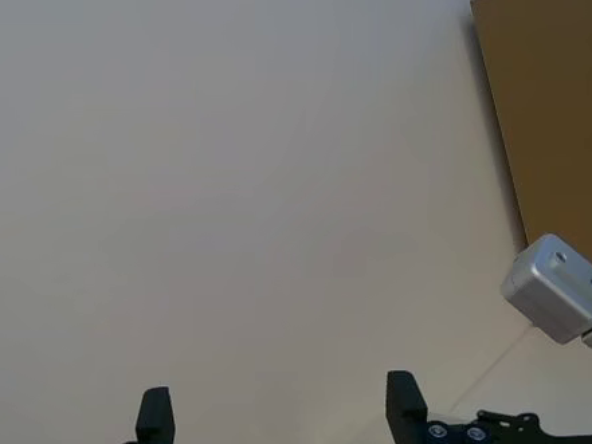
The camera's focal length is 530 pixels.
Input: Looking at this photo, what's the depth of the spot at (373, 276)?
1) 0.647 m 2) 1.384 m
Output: 1)
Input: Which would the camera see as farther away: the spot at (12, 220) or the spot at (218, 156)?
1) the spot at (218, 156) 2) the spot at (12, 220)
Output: 1)
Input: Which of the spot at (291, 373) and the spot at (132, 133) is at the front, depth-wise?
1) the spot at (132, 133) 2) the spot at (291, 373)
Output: 1)
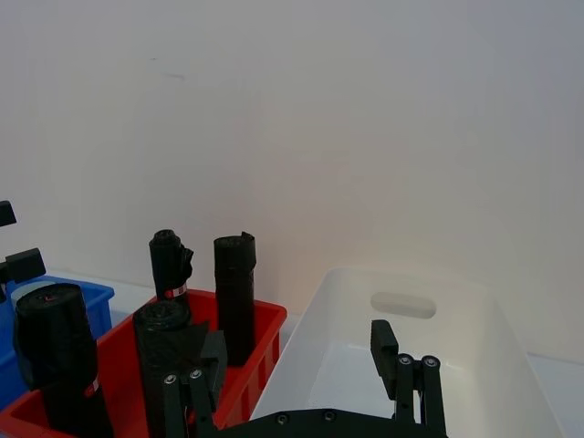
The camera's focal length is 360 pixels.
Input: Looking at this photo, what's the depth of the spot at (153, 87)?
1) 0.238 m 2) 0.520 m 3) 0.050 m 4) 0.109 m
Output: 2)
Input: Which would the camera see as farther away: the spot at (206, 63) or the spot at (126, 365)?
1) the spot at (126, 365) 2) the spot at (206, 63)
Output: 2)
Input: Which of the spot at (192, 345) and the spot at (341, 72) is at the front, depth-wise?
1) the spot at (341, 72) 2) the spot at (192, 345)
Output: 2)
